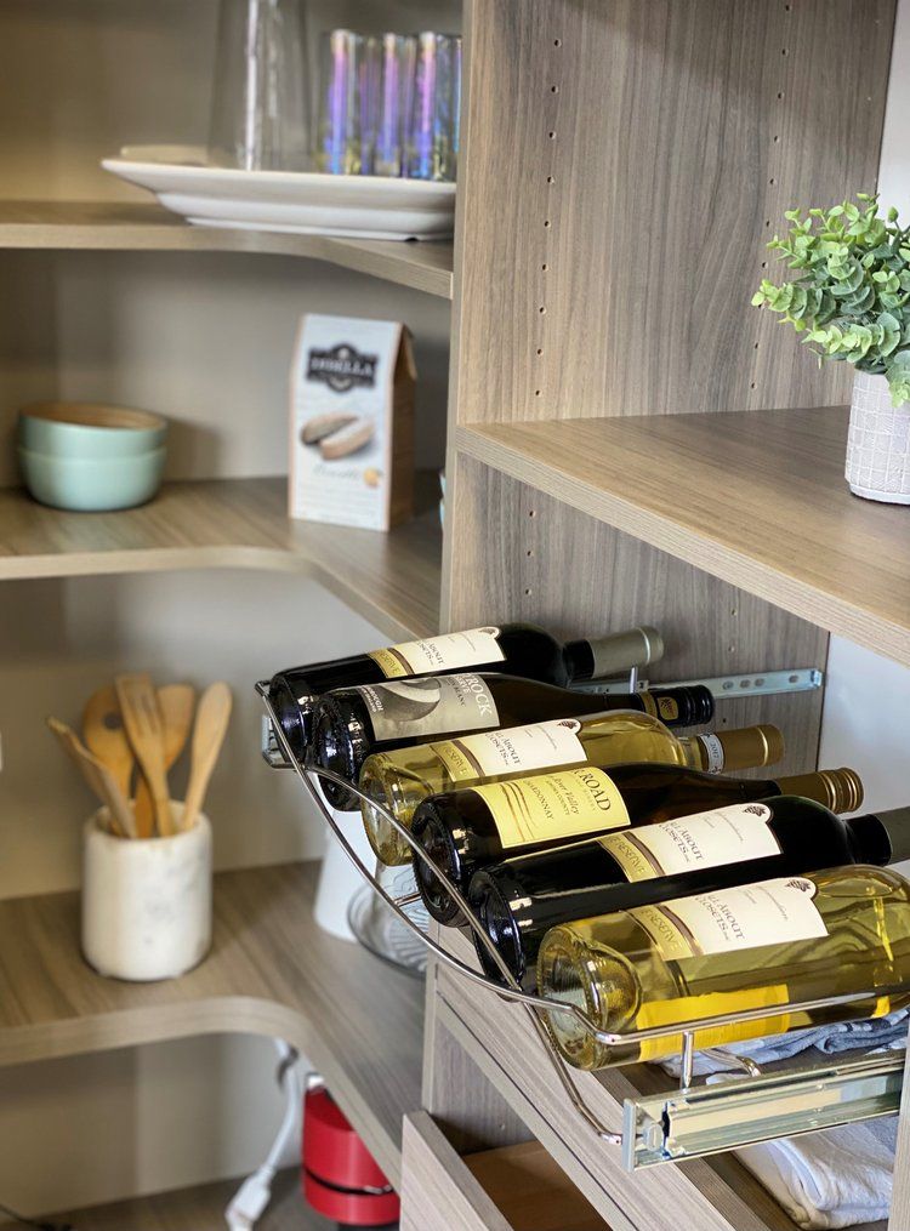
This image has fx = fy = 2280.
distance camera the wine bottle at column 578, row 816 Estimated at 1.41 m.
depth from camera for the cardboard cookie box Somewhere near 2.10 m.
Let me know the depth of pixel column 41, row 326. It's roughly 2.18 m from the lens.
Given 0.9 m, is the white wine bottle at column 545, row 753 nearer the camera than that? no
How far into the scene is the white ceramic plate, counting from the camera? The depth is 1.86 m.
